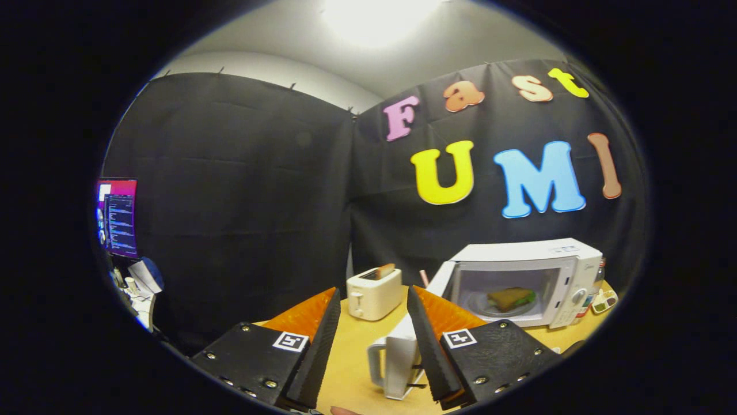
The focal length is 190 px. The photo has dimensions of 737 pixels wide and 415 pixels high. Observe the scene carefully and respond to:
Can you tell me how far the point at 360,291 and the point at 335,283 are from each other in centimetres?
54.9

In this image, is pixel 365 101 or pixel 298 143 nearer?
pixel 298 143

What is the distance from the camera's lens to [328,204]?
3.396ft

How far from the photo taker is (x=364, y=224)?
104.8 centimetres

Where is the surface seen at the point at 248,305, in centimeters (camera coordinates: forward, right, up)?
(66.1, -60.5, -50.3)

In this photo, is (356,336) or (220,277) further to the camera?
(220,277)

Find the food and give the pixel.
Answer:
(509,298)

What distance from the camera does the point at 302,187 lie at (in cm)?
93.9

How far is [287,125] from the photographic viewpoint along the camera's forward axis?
0.880 m

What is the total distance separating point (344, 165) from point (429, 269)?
0.843 m

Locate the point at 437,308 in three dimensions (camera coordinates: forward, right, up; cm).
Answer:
(10.8, 4.3, -7.2)

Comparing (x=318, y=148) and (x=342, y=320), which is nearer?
(x=342, y=320)

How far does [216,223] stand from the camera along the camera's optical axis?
2.026ft

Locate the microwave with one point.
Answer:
(567, 259)

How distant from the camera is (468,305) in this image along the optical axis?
43.1 centimetres

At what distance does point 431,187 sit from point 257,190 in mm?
807

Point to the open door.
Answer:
(403,351)

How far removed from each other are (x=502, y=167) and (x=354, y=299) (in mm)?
751

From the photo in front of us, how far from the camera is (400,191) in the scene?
2.968 feet

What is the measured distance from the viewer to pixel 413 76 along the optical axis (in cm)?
175.1
